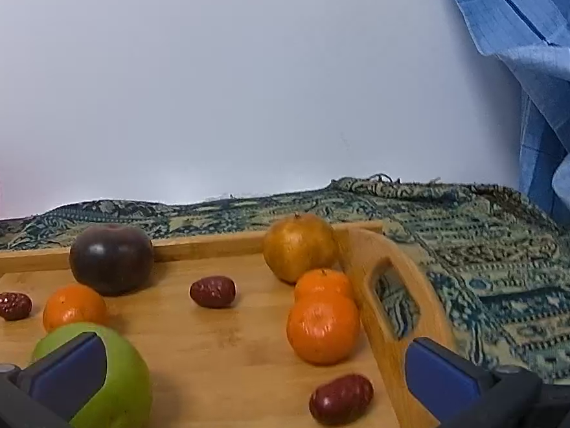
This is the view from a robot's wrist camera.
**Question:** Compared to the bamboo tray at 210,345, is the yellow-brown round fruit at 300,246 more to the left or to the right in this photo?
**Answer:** right

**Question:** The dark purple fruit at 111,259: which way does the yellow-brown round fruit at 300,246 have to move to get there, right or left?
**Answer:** left

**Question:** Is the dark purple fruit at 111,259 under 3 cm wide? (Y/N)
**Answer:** N

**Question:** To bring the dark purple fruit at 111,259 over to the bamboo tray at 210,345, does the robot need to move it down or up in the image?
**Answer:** down

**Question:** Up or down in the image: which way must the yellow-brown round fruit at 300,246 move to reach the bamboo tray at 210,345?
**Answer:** down

